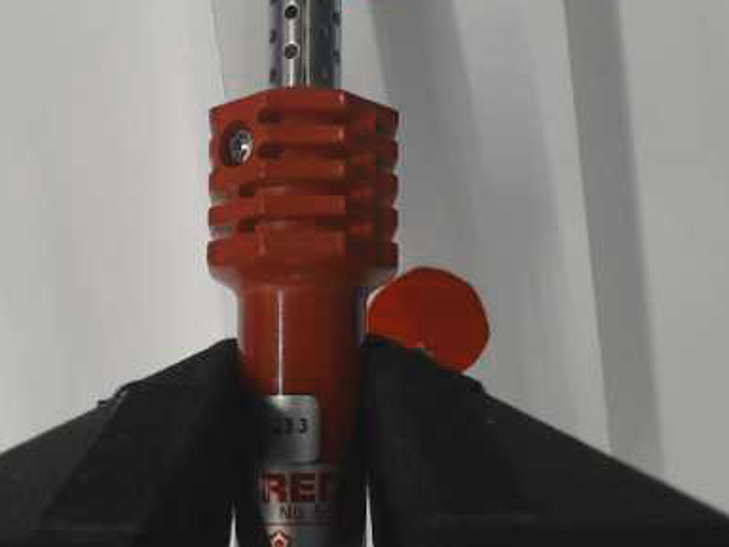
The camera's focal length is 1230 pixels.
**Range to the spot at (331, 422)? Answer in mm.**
I'd estimate 148 mm.

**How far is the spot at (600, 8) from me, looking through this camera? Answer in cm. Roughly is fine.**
Estimated at 21 cm.

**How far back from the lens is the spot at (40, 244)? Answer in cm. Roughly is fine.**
It's about 21 cm away.

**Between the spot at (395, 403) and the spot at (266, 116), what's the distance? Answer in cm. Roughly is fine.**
Close to 5 cm.

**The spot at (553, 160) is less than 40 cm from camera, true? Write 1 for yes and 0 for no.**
1

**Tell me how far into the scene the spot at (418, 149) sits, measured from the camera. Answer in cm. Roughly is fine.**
The camera is 20 cm from the spot at (418, 149).

